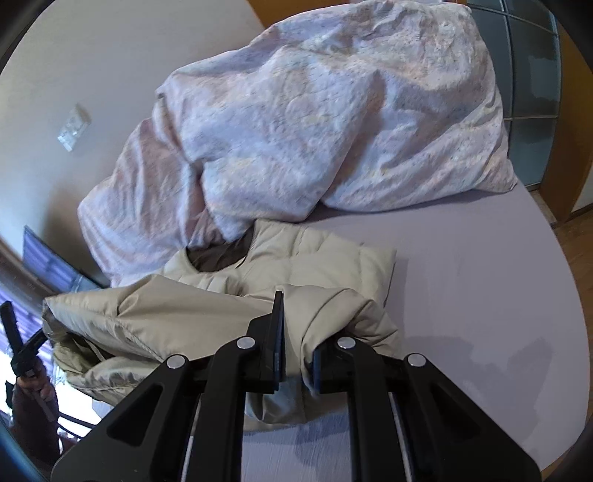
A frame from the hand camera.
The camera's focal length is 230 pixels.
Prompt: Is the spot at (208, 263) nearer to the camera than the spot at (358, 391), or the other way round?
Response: the spot at (358, 391)

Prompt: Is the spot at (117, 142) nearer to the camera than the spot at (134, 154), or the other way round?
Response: the spot at (134, 154)

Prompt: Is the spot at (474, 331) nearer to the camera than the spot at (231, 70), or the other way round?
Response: the spot at (474, 331)

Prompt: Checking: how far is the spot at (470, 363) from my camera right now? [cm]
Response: approximately 17.7 centimetres

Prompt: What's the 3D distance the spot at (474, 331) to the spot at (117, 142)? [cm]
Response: approximately 85.1 centimetres

